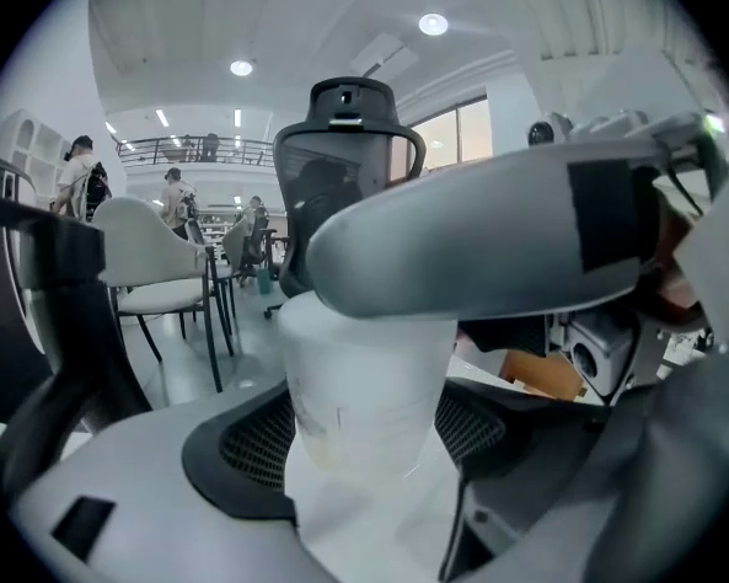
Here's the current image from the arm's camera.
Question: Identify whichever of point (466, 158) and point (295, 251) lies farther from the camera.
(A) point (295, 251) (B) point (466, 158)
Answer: (B) point (466, 158)

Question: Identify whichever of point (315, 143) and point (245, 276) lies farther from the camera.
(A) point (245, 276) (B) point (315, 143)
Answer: (A) point (245, 276)

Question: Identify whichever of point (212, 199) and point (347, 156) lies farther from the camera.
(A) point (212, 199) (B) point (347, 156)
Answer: (A) point (212, 199)

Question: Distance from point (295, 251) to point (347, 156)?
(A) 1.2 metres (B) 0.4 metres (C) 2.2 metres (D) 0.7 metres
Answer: (B) 0.4 metres

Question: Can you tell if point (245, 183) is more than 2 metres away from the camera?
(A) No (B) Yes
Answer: (B) Yes

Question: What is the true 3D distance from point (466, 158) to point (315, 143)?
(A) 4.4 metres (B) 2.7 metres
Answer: (A) 4.4 metres

